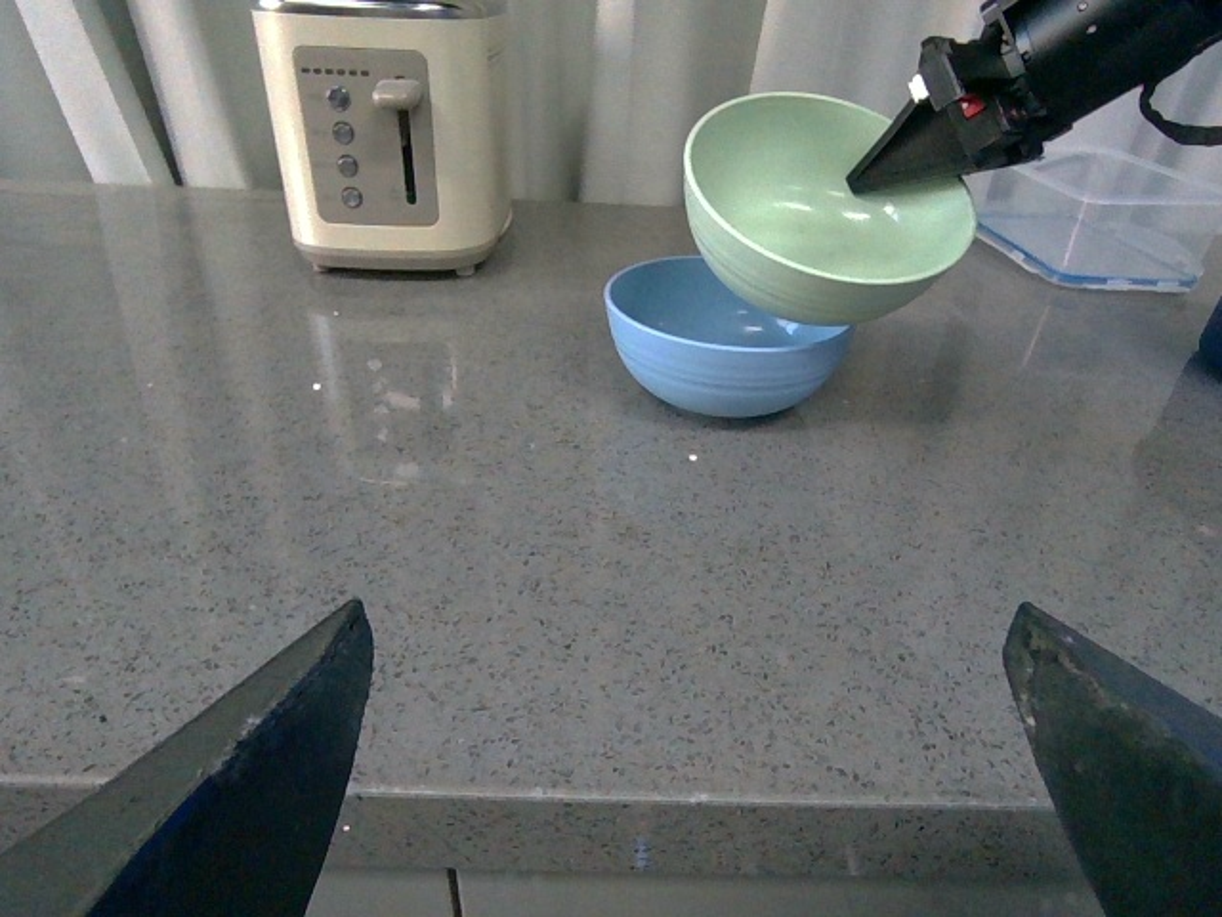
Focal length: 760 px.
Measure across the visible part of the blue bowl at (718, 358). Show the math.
True size ≈ 12.1 cm
Opposite edges: (604, 294), (815, 389)
Apparent size = sqrt((815 - 604)^2 + (389 - 294)^2) = 231 px
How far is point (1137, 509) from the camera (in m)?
0.359
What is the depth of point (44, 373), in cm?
43.0
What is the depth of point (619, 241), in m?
0.680
